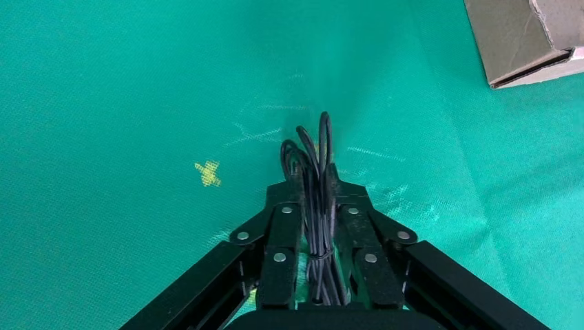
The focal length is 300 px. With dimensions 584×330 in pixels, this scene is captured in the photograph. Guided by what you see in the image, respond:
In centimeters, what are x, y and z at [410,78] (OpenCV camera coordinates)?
(7.6, -5.9, 19.5)

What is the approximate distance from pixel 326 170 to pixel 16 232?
0.482 feet

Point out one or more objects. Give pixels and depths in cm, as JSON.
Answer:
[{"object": "box", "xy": [530, 41], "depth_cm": 17.2}]

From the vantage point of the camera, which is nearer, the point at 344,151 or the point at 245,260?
the point at 245,260

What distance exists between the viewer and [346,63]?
0.18 m

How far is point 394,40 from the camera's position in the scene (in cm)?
19.6

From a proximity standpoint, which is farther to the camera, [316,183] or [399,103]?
[399,103]

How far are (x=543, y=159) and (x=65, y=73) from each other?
0.983 ft

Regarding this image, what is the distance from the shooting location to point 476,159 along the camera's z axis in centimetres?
19.8

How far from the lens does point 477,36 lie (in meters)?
0.21

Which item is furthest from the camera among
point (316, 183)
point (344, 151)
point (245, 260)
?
point (344, 151)

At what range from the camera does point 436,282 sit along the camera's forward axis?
8.3 centimetres

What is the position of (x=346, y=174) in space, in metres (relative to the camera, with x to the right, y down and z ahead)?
(0.031, 0.003, 0.176)

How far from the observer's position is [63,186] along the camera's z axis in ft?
0.47

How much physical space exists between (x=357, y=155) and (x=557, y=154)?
6.10 inches

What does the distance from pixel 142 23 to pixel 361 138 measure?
13.8cm

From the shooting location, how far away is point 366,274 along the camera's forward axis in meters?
0.08

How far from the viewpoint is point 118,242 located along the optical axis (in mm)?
146
